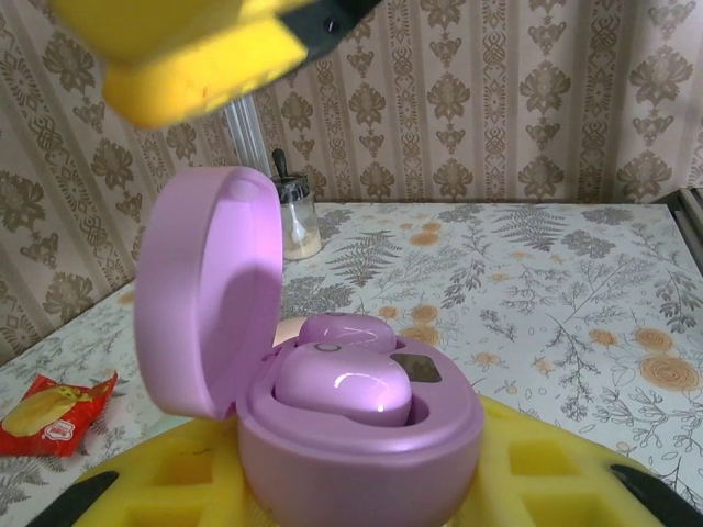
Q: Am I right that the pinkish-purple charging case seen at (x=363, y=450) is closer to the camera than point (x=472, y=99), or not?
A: Yes.
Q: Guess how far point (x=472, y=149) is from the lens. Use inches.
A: 27.6 in.
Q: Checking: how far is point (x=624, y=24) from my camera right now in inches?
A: 21.5 in.
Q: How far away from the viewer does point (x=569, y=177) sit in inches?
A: 26.1 in.
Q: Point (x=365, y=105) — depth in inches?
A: 29.0 in.
